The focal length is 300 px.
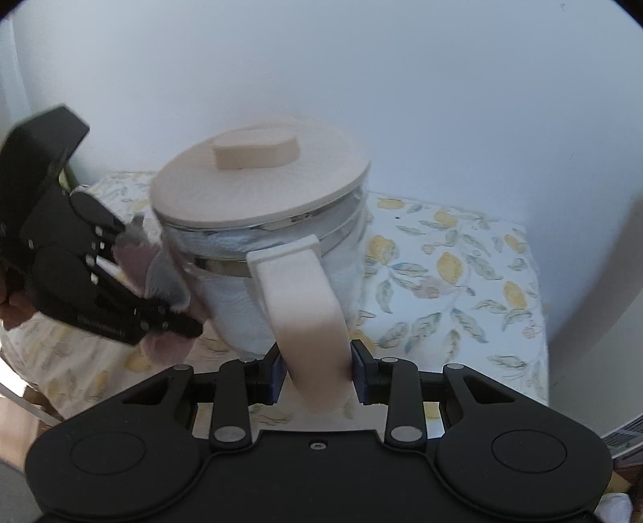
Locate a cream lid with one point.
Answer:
(261, 185)

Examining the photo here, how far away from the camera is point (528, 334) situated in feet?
0.846

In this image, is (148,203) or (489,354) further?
(148,203)

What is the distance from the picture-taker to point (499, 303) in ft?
0.945

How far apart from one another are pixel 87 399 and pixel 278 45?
0.518m

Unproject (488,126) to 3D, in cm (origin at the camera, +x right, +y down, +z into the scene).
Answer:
(23.1, -20.5, 31.9)

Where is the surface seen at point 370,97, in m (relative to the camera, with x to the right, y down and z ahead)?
(0.074, -0.249, 0.358)

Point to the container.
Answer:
(281, 258)

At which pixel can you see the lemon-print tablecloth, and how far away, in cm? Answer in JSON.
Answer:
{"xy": [462, 274], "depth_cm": 32.2}

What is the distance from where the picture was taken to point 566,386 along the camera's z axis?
0.397 meters

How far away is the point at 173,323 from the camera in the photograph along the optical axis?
19.9 centimetres

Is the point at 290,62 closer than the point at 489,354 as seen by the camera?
No

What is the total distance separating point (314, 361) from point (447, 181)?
1.263 ft

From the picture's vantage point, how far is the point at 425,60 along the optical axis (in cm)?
29.2

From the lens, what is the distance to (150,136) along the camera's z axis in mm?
536

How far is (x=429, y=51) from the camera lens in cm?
28.1

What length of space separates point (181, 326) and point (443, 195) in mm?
394

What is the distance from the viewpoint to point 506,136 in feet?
1.037

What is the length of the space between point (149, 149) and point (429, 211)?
599 mm

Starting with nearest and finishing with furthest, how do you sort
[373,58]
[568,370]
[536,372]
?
[536,372]
[373,58]
[568,370]
